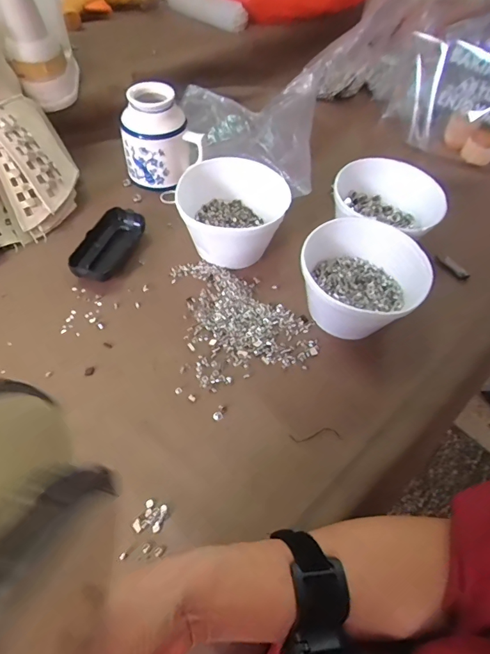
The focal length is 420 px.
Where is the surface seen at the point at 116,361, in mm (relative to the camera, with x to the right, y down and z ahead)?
(-133, 36, 438)

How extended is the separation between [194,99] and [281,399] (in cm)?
51.4

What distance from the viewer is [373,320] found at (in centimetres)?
41.4

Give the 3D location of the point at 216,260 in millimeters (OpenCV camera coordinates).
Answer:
(-34, -80, 512)

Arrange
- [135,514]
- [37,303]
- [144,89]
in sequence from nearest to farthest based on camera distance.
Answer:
[135,514]
[37,303]
[144,89]

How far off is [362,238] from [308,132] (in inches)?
9.96

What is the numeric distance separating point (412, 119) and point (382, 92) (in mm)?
110

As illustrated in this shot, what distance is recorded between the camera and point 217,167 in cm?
52.4

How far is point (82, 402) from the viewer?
16.02 inches

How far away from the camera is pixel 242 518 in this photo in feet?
1.181

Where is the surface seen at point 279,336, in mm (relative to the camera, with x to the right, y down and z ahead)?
(39, 11, 469)

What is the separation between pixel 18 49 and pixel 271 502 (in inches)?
23.01

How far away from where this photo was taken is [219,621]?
0.849ft

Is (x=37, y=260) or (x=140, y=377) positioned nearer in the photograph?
(x=140, y=377)

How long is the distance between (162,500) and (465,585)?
23.2 centimetres

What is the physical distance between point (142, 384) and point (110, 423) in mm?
49

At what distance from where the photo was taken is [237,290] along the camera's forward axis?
494 millimetres

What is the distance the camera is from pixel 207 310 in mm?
480

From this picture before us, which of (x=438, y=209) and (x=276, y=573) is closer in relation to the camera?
(x=276, y=573)

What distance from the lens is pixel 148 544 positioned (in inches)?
13.54

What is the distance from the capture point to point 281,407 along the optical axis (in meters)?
0.422

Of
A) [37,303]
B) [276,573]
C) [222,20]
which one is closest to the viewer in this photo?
[276,573]
